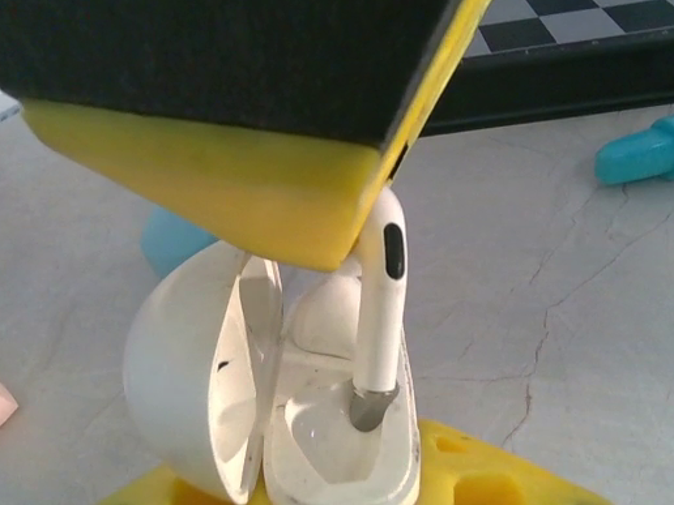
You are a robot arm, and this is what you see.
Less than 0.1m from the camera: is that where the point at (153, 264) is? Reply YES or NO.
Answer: NO.
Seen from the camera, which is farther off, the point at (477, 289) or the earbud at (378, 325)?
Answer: The point at (477, 289).
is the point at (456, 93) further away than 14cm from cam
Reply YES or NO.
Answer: YES.
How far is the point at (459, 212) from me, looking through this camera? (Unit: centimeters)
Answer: 27.5cm.
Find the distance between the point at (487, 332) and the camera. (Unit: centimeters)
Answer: 21.9cm.
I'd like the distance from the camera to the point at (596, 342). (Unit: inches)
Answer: 8.2in.
